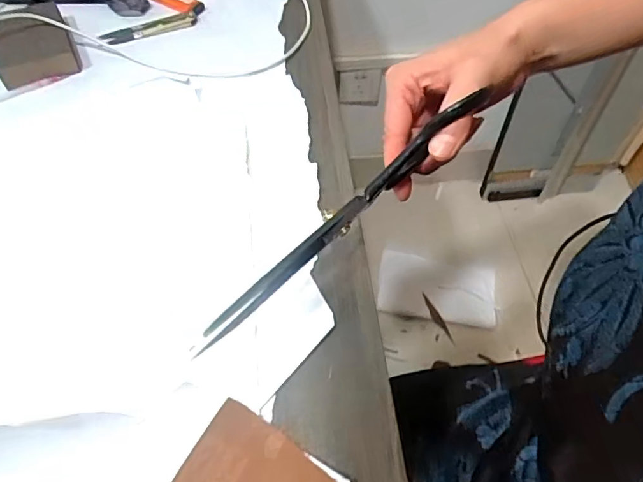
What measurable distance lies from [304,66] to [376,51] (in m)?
0.55

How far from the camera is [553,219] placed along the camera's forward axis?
49.61 inches

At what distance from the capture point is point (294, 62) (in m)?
0.50

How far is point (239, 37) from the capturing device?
1.736ft

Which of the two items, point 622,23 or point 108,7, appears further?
point 108,7

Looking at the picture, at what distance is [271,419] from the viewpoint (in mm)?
309

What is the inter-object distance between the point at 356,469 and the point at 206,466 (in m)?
0.09

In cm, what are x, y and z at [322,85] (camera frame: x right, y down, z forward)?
(0.1, -16.6, 52.6)

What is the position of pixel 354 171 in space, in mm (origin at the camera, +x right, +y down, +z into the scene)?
(80, -172, 1234)

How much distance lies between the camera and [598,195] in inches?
52.13

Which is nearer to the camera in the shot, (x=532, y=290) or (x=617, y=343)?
(x=617, y=343)

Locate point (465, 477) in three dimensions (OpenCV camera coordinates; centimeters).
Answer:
(11.7, 19.1, 42.2)

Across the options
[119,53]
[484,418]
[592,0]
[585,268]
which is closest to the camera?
[585,268]

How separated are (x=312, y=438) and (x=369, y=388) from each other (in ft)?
0.15

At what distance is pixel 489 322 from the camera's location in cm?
112.9

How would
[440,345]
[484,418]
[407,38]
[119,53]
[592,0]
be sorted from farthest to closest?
[440,345] > [407,38] > [119,53] > [484,418] > [592,0]

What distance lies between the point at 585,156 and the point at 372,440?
46.41 inches

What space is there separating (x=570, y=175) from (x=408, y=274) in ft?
1.71

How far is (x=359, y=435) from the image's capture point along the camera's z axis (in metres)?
0.31

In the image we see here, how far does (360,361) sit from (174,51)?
370 mm

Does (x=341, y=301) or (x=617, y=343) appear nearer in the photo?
(x=617, y=343)

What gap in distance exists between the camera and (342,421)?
311 mm

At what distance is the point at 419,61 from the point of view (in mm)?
337
